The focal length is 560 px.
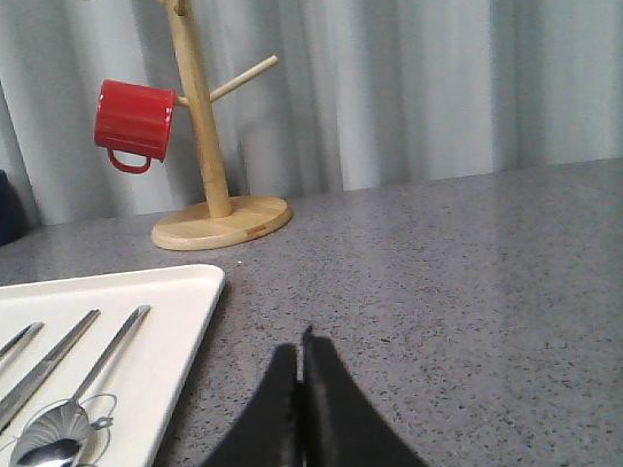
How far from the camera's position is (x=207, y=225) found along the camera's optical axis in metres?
0.574

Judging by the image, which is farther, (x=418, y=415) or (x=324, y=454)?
(x=418, y=415)

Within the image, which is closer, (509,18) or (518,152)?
(509,18)

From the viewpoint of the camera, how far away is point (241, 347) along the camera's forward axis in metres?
0.355

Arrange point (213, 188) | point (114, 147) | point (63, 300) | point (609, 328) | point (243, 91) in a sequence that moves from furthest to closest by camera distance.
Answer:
point (243, 91) → point (213, 188) → point (114, 147) → point (63, 300) → point (609, 328)

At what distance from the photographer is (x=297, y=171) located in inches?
26.80

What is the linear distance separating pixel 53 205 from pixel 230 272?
0.347 m

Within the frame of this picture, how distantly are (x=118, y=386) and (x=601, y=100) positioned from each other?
1.879 ft

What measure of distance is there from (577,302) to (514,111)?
1.143 feet

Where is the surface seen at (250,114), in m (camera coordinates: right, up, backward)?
(-0.070, 0.138, -0.651)

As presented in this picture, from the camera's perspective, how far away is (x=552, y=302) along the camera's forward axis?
36.0cm

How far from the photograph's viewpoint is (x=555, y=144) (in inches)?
25.83

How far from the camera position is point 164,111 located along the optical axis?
538mm

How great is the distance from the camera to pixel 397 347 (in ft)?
1.092

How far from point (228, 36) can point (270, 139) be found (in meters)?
0.122

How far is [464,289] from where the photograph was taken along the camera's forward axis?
1.281 ft

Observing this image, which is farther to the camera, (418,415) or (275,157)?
(275,157)

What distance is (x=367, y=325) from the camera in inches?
14.22

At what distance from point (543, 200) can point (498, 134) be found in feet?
0.422

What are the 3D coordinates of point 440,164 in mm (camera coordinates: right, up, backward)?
(150, 81, -668)

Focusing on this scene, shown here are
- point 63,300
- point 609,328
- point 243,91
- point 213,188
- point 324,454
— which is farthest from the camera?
point 243,91

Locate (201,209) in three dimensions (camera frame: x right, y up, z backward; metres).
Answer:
(-0.124, 0.027, -0.632)

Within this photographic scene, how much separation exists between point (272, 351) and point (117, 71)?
1.448 ft
